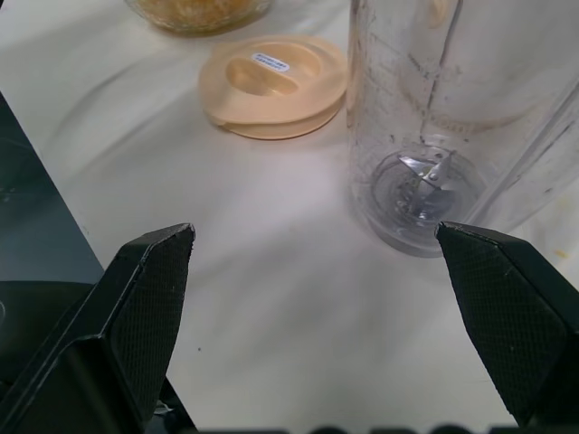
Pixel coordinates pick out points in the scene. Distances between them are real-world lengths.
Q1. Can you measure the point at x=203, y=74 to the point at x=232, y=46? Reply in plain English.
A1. Best guess: 0.043 metres.

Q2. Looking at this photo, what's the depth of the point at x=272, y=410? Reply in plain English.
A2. Maybe 0.166 metres.

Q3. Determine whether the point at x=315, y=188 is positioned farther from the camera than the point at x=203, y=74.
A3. No

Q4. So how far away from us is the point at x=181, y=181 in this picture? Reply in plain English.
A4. Roughly 0.254 metres from the viewpoint.

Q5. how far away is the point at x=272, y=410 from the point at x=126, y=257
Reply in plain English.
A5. Roughly 0.128 metres in a straight line.

